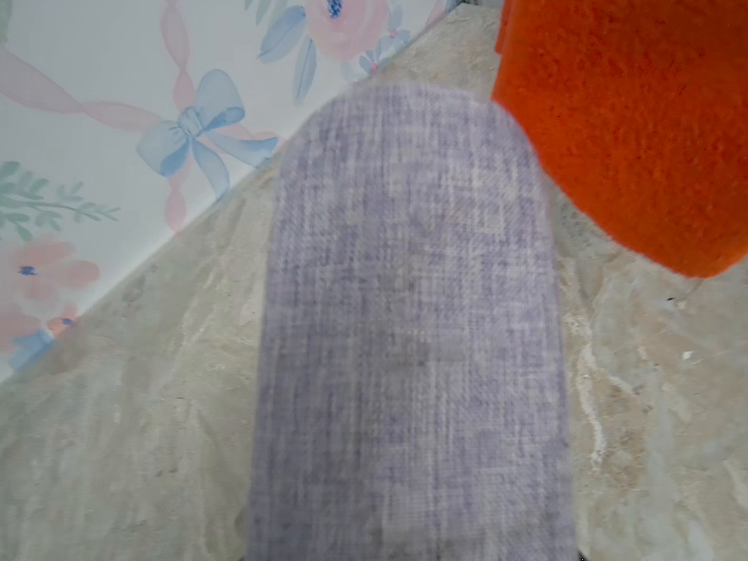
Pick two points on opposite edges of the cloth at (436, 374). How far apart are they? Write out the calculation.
Real size ~ 5.6 cm
Edges: (259, 374), (563, 374)
Apparent size = 563 - 259 = 304 px
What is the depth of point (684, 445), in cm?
27.2
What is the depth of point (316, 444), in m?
0.067
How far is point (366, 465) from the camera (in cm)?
6.6
